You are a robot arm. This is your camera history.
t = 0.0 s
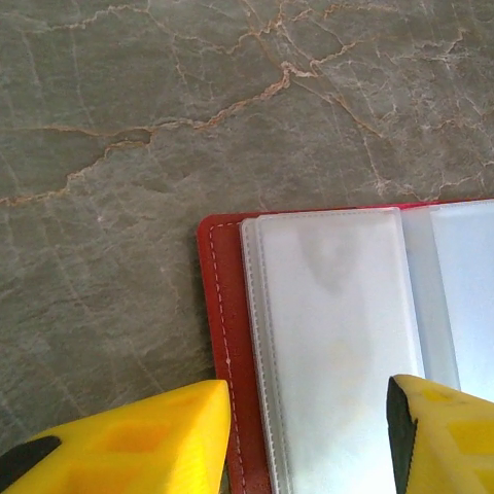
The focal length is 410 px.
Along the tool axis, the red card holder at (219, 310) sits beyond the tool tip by 22 mm.
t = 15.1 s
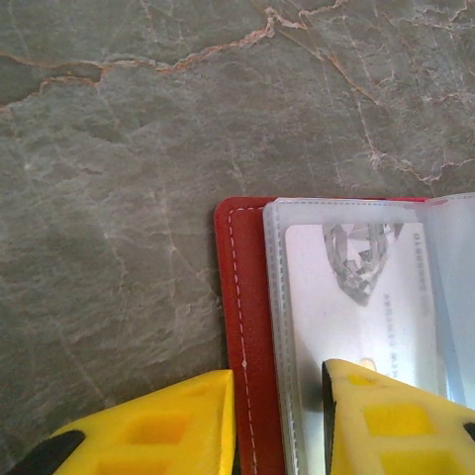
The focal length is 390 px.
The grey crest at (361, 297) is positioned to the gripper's right.
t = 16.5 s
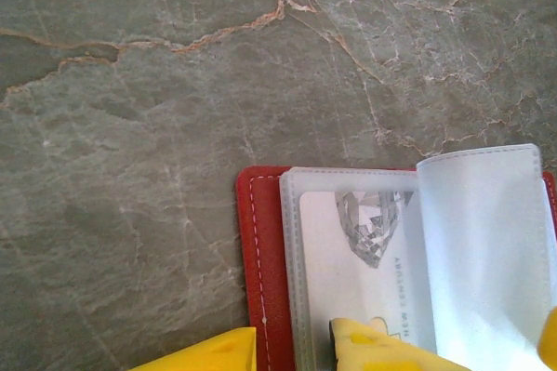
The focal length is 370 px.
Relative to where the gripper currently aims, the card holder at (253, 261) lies 12 mm left and 18 mm up.
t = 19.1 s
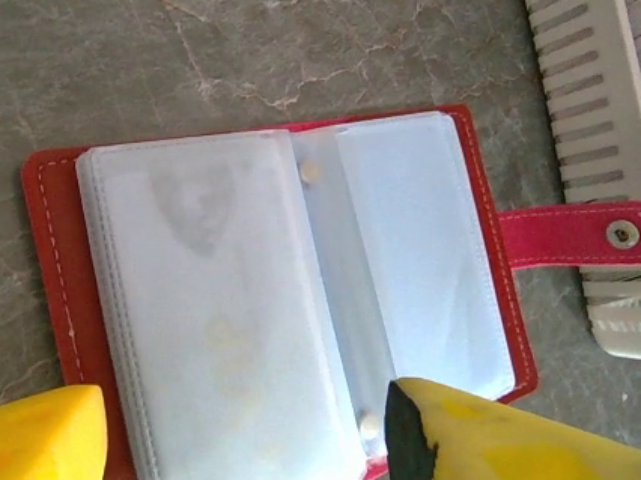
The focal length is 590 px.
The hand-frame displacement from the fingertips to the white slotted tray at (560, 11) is 131 mm right, 34 mm up and 185 mm forward.
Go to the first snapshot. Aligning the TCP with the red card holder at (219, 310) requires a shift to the left.
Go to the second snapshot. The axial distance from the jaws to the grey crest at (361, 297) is 17 mm.
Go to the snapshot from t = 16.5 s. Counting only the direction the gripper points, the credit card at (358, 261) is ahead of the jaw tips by 17 mm.
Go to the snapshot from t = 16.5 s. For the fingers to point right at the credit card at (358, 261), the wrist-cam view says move up.
